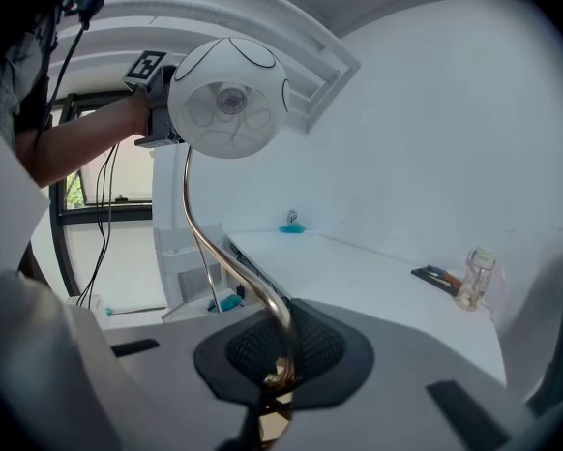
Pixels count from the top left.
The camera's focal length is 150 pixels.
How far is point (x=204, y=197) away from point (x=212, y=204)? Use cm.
About 6.0 cm, straight-line.

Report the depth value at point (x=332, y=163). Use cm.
Depth: 91.0 cm.

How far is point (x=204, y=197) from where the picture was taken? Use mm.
It's roughly 793 mm from the lens.

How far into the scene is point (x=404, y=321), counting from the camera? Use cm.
It's roughly 22.4 cm from the lens.

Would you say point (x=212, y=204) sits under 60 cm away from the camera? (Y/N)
N.

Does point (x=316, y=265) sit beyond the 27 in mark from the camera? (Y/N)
N.

